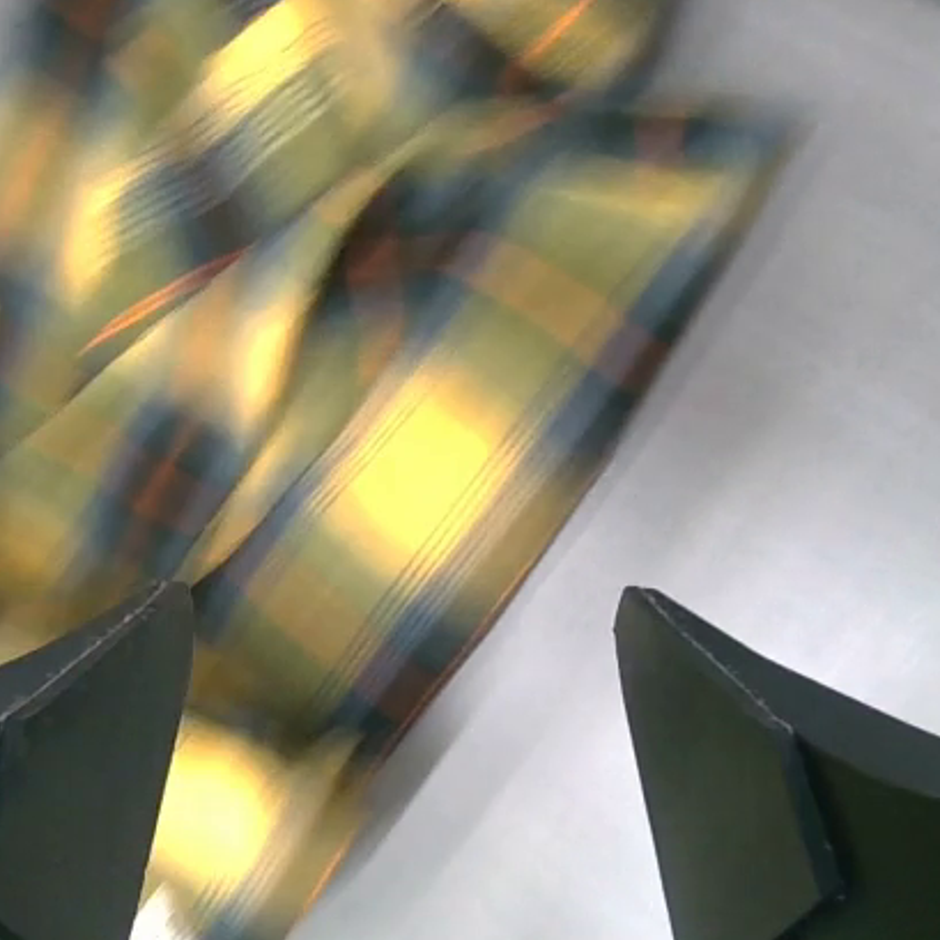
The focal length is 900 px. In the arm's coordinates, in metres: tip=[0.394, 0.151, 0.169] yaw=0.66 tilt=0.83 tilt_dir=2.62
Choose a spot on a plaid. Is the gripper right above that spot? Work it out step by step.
Plaid: pixel (325, 286)
Where the gripper would land: (585, 500)
Error right in the image ≈ -0.075 m
Error up in the image ≈ 0.065 m
Image right, in the arm's axes = (cos(yaw), sin(yaw)) = (cos(0.66), sin(0.66)) = (0.790, 0.613)
Image up, in the arm's axes = (-sin(yaw), cos(yaw)) = (-0.613, 0.790)
Move = error right × image right + error up × image up = -0.075 × (0.790, 0.613) + 0.065 × (-0.613, 0.790) = (-0.099, 0.005) m
New position = tip + move = (0.394, 0.151) + (-0.099, 0.005) = (0.295, 0.156) m
Distance to move = √((-0.099)² + 0.005²) = 0.099 m
Lined up (within 0.02 m)? 0.099 ≥ 0.02, so no
